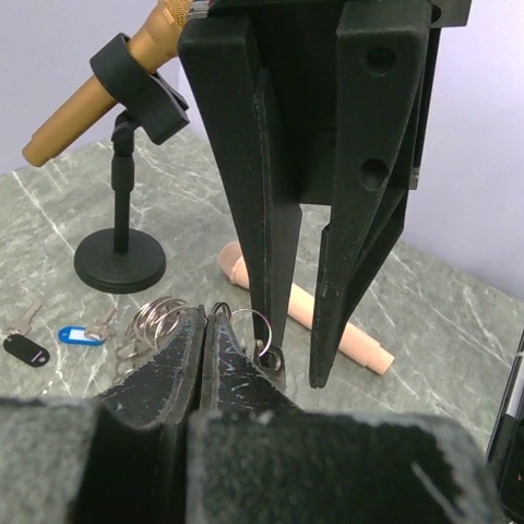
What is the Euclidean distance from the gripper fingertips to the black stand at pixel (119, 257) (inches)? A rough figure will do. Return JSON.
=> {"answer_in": 17}
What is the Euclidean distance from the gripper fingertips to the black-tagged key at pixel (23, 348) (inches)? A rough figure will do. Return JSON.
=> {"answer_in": 15}
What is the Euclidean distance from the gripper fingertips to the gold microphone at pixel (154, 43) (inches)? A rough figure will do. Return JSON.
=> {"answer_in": 13}
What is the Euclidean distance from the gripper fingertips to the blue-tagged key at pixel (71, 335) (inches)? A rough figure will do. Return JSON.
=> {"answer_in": 15}
